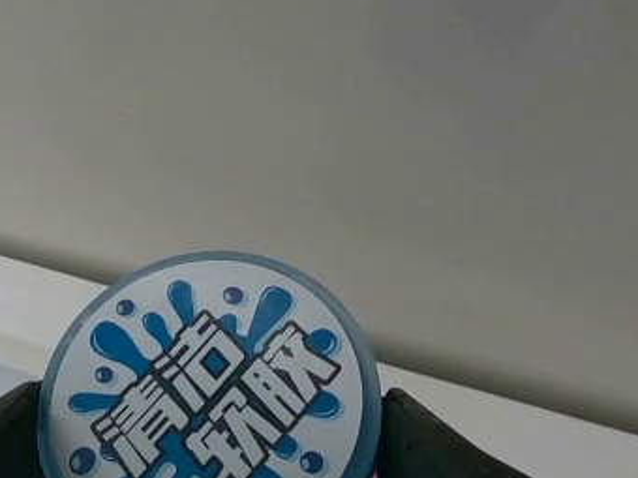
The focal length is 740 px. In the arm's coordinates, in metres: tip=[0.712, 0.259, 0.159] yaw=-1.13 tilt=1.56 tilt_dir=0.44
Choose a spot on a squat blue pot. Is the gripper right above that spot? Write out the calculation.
Squat blue pot: pixel (209, 418)
Spot straight below the gripper: (210, 404)
Offset right in the picture ≈ 0.002 m
Offset up in the picture ≈ -0.011 m
Picture right, in the arm's axes = (cos(yaw), sin(yaw)) = (cos(-1.13), sin(-1.13)) = (0.427, -0.904)
Picture up, in the arm's axes = (-sin(yaw), cos(yaw)) = (0.904, 0.427)
Move = offset right × picture right + offset up × picture up = 0.002 × (0.427, -0.904) + (-0.011) × (0.904, 0.427) = (-0.009, -0.007) m
New position = tip + move = (0.712, 0.259) + (-0.009, -0.007) = (0.703, 0.252) m
Length of the move = √((-0.009)² + (-0.007)²) = 0.011 m
Lined up (within 0.02 m)? 0.011 < 0.02, so yes
